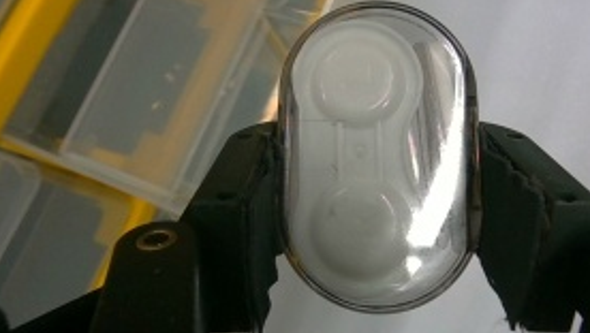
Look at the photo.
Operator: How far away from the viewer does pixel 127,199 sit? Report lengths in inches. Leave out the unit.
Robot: 8.8
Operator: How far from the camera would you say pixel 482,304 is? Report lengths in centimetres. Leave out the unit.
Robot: 28.4
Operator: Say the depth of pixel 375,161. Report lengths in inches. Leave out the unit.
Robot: 3.2
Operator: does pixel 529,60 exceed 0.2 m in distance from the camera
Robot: yes
